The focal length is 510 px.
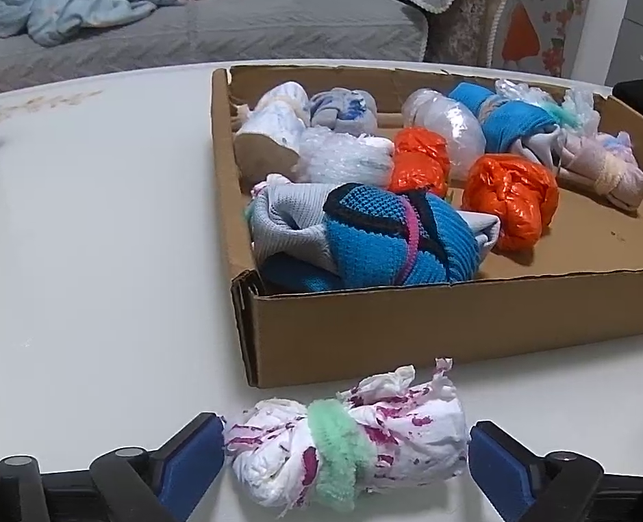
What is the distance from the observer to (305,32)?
42.95 inches

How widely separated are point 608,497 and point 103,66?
3.799 ft

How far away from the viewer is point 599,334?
0.662 ft

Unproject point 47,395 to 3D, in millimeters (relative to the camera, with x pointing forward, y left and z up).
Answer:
(168, 103, -47)

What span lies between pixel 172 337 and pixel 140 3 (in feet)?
3.705

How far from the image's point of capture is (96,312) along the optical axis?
20.4cm

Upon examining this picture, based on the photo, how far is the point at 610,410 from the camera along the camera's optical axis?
17.7cm

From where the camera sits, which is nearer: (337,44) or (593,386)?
(593,386)

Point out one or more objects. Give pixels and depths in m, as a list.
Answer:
- cardboard tray [489, 321]: 0.177 m

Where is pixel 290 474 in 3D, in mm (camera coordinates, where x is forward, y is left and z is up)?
(121, 8, -53)

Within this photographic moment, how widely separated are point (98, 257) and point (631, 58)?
1673 millimetres

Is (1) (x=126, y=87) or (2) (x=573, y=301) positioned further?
(1) (x=126, y=87)

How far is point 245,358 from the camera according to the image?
169 mm

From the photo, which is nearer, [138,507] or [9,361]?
[138,507]

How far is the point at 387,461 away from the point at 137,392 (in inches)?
3.83

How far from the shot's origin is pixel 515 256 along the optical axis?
0.246 metres

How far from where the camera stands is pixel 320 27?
1.098m

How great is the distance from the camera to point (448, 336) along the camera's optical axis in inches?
7.03
